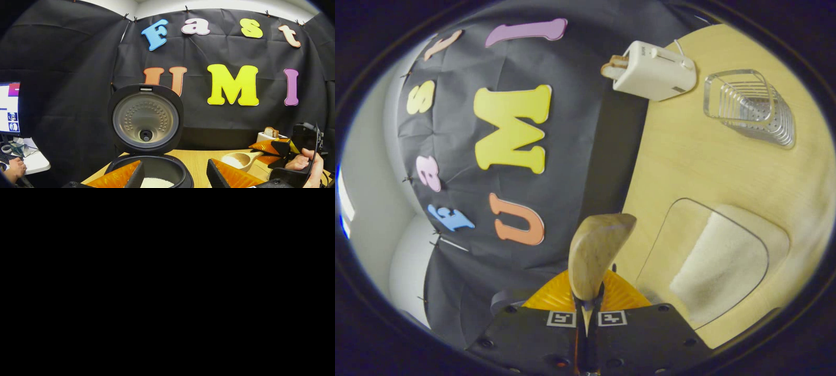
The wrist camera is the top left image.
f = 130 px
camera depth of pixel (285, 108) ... 56 cm
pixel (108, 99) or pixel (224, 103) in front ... pixel (224, 103)
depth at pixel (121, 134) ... 34 cm
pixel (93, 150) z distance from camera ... 74 cm
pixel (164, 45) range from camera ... 94 cm
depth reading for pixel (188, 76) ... 84 cm
